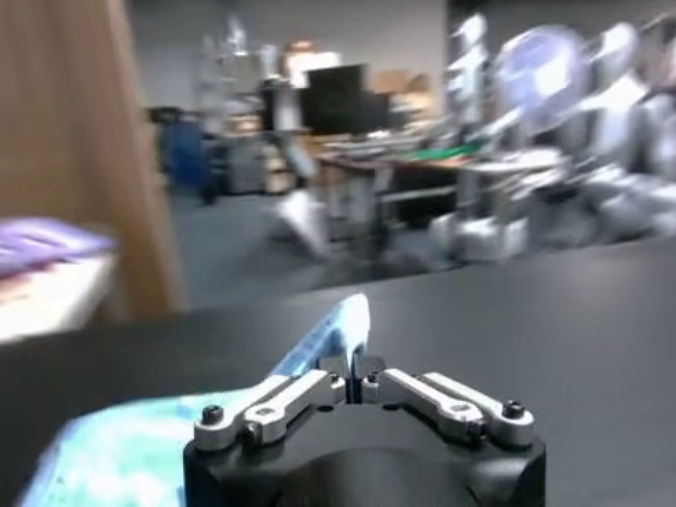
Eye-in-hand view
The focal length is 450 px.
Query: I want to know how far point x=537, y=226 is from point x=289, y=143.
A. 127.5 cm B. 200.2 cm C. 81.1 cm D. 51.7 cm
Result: B.
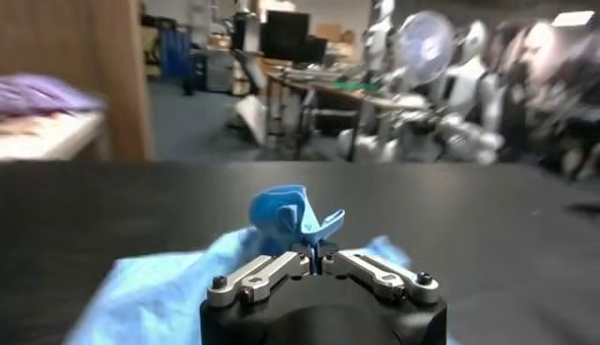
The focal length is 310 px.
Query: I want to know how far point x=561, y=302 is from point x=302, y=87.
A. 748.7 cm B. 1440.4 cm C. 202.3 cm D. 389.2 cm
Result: C.
